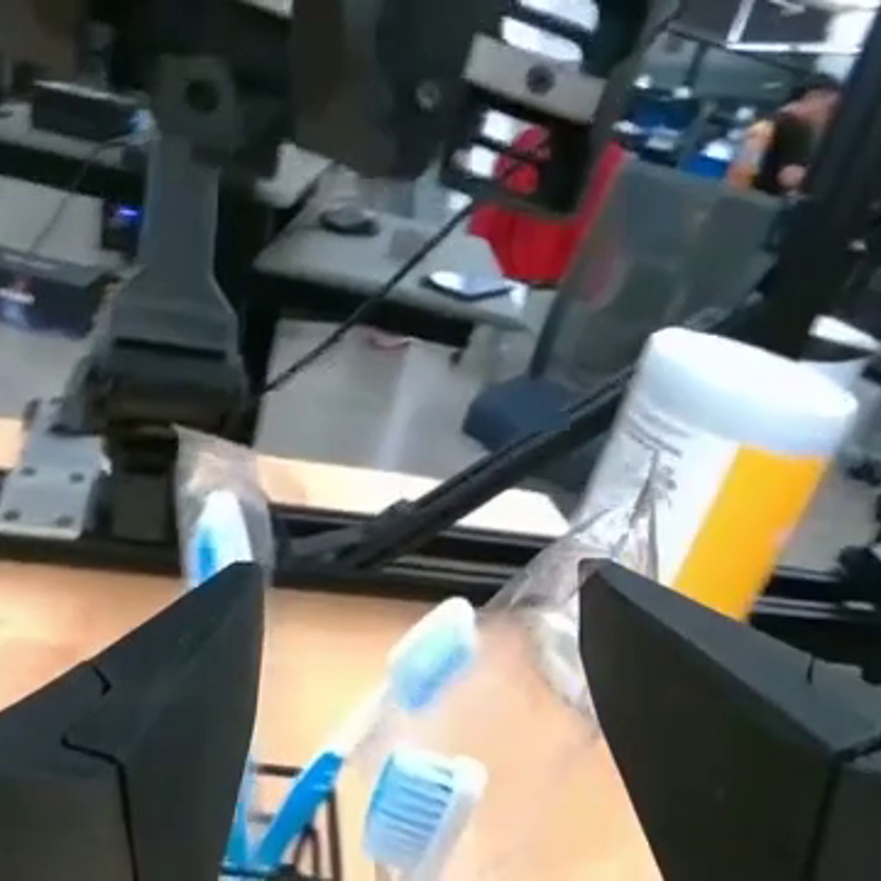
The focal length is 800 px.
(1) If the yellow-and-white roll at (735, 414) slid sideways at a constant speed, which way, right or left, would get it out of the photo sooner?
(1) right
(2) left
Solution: (1)
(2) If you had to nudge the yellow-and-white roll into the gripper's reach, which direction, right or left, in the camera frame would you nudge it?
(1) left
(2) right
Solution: (1)
